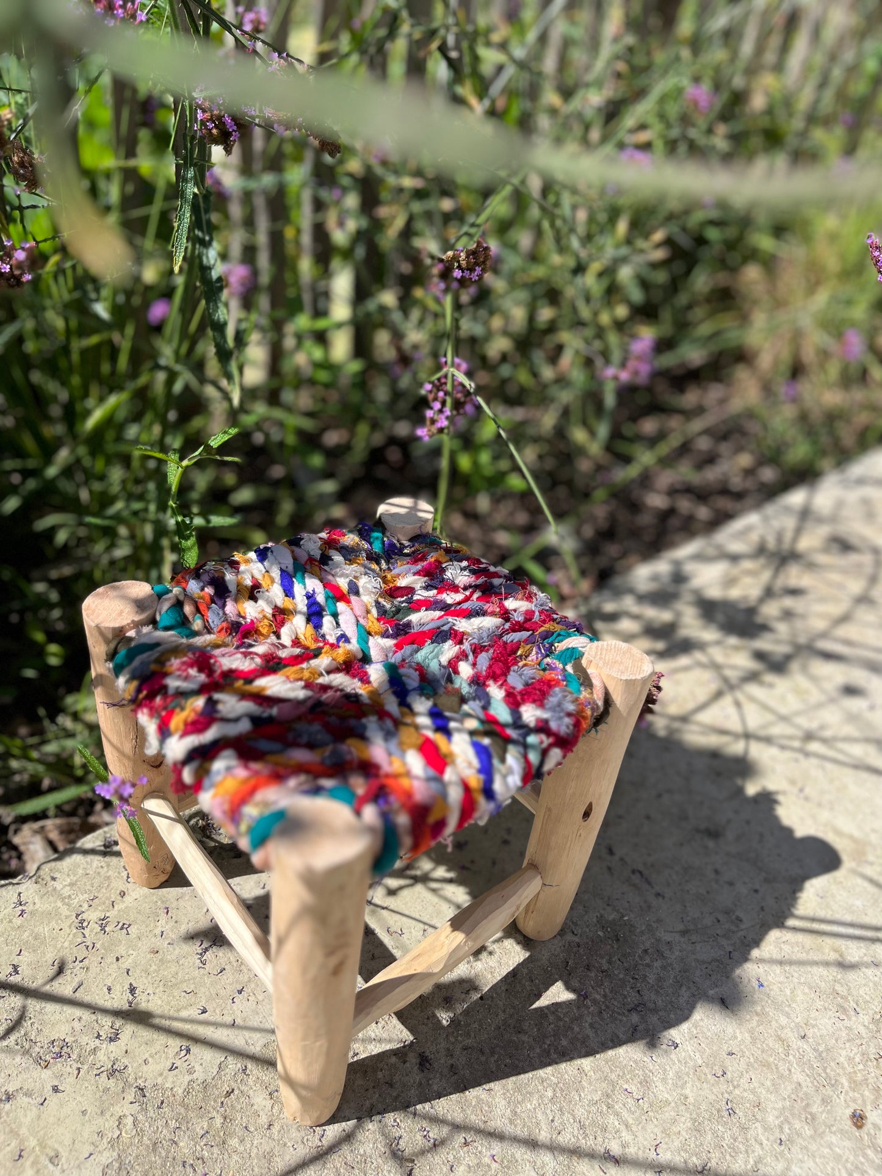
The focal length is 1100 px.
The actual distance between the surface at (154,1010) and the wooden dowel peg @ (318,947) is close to 211 mm.
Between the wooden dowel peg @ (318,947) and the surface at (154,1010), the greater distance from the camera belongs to the surface at (154,1010).
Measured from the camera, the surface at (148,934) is 747 mm away.
